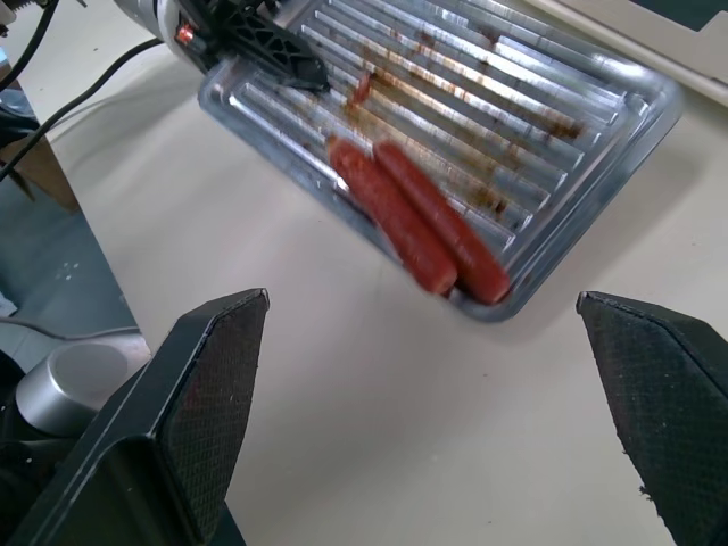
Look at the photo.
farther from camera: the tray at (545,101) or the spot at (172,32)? the spot at (172,32)
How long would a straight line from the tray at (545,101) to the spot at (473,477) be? 189mm
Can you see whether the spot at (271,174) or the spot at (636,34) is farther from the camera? the spot at (271,174)
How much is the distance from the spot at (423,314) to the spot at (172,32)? 237mm
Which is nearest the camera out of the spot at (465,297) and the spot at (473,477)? the spot at (473,477)
